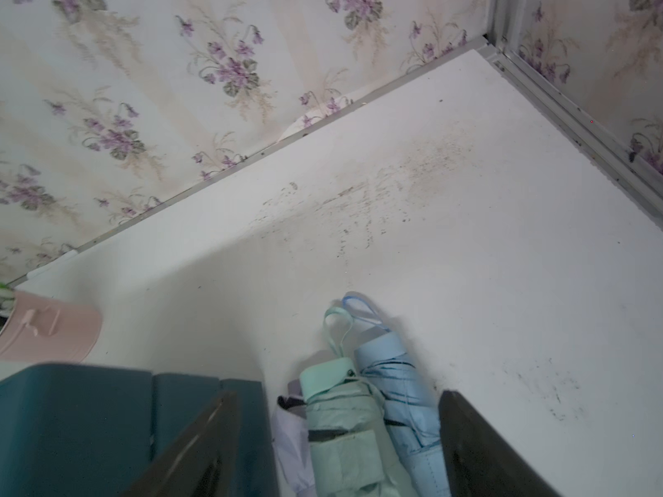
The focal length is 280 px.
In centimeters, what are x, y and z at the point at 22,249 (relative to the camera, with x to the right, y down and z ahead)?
(-67.2, 0.3, 60.5)

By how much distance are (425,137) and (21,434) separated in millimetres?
463

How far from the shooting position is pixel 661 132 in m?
0.330

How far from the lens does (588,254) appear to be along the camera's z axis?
282 millimetres

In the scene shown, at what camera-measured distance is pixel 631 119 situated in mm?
355

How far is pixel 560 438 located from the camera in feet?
0.767

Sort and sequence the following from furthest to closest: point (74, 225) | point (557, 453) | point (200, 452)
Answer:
1. point (74, 225)
2. point (557, 453)
3. point (200, 452)

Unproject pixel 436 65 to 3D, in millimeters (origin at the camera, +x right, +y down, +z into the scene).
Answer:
(184, -299, 485)

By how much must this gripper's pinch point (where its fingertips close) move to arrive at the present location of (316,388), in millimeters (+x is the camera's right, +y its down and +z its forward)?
(-14, 66, 154)

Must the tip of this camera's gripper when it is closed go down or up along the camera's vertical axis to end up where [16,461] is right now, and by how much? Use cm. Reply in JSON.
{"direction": "down", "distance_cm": 3.6}

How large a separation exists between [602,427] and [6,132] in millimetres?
827

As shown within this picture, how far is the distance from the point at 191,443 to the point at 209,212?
476 mm

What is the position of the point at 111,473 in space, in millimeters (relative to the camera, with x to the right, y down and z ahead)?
(-114, 108, 145)

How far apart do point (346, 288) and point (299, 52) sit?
1.259 feet

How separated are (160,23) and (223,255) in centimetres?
32.3

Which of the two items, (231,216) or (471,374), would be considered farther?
(231,216)

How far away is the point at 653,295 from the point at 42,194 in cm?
89.7

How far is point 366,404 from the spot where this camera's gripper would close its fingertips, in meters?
0.160

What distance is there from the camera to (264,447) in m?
0.262

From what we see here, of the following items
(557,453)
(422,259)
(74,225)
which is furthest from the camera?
(74,225)

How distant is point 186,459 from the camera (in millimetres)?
65

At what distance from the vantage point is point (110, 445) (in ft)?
0.489

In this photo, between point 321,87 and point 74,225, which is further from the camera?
point 74,225

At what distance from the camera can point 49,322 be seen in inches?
16.41

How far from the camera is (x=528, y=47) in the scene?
45.9 cm

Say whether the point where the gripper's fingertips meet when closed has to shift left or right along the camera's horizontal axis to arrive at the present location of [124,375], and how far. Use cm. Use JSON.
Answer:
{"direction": "left", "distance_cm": 12.7}

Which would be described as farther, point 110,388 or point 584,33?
point 584,33
